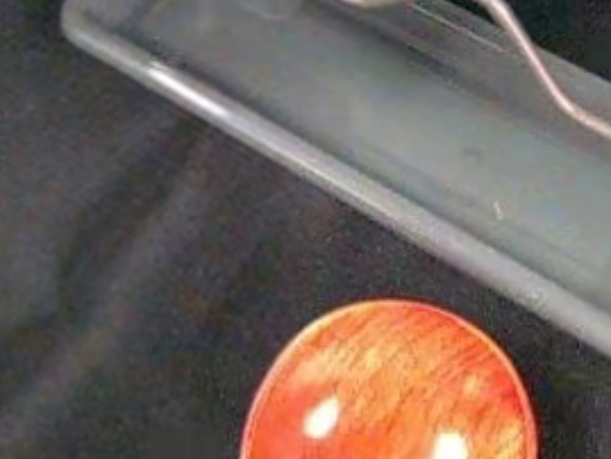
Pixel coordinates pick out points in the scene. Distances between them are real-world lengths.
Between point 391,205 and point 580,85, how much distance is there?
6.5cm

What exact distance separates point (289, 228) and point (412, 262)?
0.108ft

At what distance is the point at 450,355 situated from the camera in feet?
0.62

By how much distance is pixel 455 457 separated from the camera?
0.612ft

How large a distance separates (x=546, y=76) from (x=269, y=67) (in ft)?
0.36

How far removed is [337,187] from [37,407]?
9.0 centimetres

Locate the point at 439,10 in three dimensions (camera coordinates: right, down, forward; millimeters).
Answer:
(37, -62, 248)

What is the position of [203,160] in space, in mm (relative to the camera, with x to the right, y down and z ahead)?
(-28, -19, 242)

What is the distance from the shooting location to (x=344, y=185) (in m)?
0.22

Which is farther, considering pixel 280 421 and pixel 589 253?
pixel 589 253

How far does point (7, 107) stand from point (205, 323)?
3.38 inches

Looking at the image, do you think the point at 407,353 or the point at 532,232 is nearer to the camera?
the point at 407,353

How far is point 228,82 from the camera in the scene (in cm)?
24.5

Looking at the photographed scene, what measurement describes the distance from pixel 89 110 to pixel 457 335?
12.3 centimetres

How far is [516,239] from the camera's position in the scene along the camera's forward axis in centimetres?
22.8

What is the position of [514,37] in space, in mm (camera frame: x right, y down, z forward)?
(34, -32, 146)

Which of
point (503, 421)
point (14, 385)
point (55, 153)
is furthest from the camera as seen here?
point (55, 153)

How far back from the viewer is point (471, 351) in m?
0.19

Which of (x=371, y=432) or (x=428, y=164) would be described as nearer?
(x=371, y=432)

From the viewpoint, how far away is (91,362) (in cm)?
22.0

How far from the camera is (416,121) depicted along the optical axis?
241mm

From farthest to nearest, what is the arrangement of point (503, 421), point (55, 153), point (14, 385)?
point (55, 153) > point (14, 385) > point (503, 421)

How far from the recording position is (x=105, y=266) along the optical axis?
230 mm
